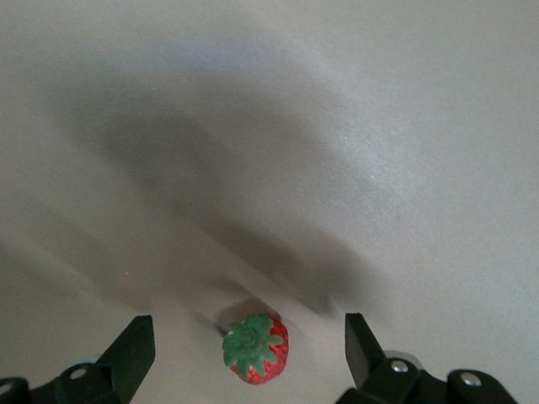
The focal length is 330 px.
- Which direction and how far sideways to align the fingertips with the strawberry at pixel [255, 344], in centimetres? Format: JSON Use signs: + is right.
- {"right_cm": 0.3}
